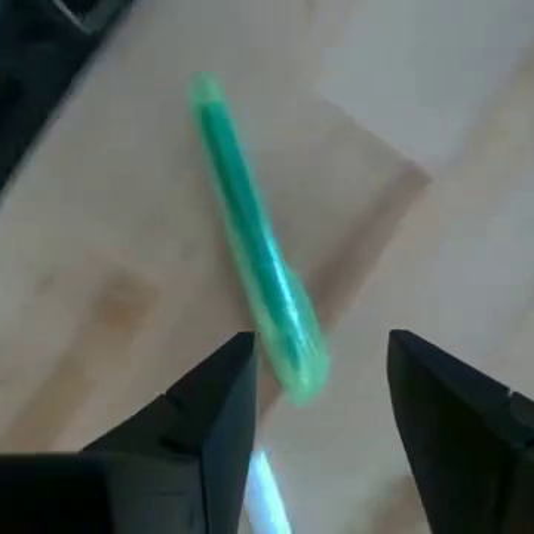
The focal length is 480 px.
Tell me the along-axis distance from the gripper's tips to the green marker at (281, 306). A rough figure will do.
23 mm
need to line up on the green marker at (281, 306), how much each way
A rough figure will do.
Left 11 mm and up 0 mm
